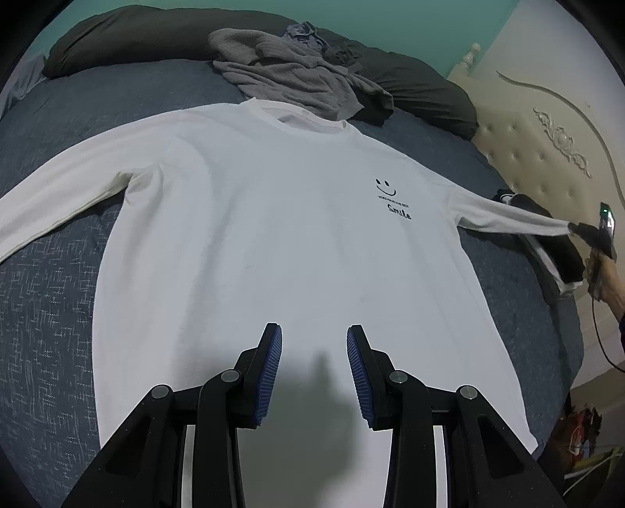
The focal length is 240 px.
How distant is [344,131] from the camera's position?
40.5 centimetres

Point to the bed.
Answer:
[51, 313]

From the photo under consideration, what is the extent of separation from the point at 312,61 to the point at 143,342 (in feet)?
2.222

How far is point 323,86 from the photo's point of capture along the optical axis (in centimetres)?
46.4

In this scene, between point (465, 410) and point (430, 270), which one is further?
point (430, 270)

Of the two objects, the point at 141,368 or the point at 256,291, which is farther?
the point at 256,291

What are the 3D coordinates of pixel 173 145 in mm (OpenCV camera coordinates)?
(-163, -142, 222)

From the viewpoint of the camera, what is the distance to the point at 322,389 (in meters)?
0.164

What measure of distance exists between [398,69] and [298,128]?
658 mm

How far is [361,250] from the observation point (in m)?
0.255

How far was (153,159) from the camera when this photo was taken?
0.200 m

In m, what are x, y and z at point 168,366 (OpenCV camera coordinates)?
(-0.098, 0.068, 0.131)

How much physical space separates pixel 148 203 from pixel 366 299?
0.226m

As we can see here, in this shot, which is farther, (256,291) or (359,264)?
(359,264)

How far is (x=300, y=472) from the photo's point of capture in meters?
0.123

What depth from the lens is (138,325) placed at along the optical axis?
0.442 ft

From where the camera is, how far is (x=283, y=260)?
212mm

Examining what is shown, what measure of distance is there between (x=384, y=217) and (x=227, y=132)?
24.2cm
